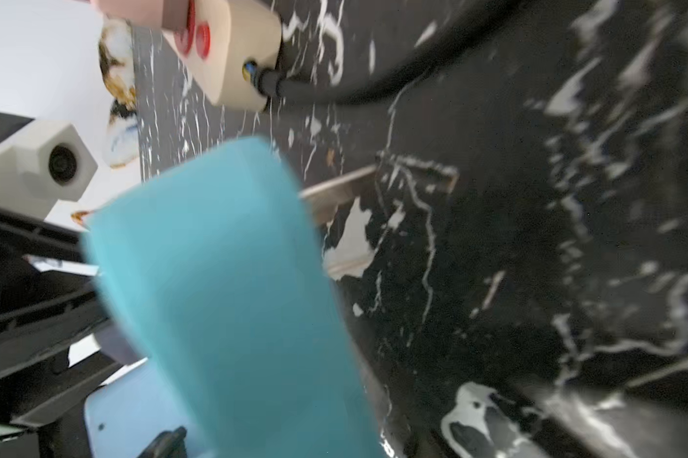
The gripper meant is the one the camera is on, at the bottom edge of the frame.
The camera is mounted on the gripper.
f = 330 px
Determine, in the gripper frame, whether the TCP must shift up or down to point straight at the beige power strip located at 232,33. up
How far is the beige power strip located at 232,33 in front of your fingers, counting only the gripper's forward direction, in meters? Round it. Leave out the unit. 0.12
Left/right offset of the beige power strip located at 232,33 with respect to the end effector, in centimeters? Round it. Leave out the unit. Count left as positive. 3
